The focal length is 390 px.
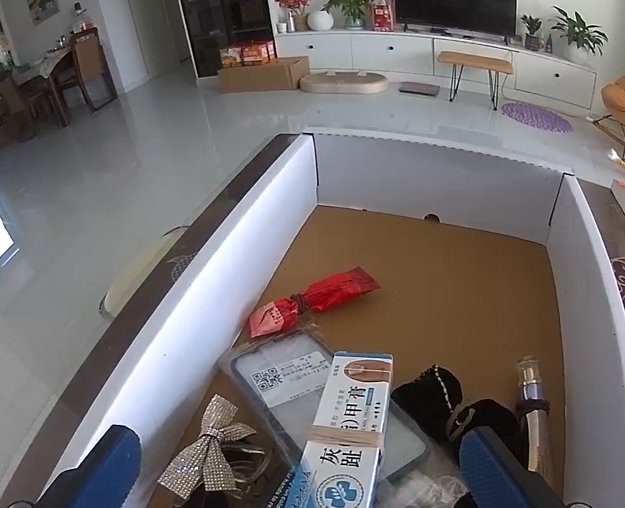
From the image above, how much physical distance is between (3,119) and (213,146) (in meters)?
3.583

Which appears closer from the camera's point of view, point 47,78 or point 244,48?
point 244,48

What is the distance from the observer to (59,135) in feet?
10.710

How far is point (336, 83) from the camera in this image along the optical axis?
256.7cm

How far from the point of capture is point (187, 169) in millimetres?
2059

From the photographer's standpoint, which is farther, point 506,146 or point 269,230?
point 506,146

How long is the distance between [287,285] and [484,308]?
19.3cm

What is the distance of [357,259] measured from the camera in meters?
0.404

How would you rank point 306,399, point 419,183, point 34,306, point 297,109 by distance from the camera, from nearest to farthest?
1. point 306,399
2. point 419,183
3. point 34,306
4. point 297,109

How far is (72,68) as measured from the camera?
10.827 feet

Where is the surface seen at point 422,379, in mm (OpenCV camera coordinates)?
(81, 89, 263)

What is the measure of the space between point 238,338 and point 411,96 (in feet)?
8.373

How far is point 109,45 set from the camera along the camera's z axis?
136.43 inches

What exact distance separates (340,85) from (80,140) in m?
2.270

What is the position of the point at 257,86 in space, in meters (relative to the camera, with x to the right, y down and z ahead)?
(-0.409, -1.330, 2.830)

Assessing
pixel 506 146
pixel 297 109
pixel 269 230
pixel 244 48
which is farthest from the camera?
pixel 244 48

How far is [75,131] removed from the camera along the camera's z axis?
10.553 ft

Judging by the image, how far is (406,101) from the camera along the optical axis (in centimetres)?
240.0

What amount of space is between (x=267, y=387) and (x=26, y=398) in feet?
4.315

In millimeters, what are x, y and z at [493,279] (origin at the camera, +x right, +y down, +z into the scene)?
(188, 20, 370)

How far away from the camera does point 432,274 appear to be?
1.248ft

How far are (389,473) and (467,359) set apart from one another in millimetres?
143

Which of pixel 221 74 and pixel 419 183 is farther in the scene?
pixel 221 74
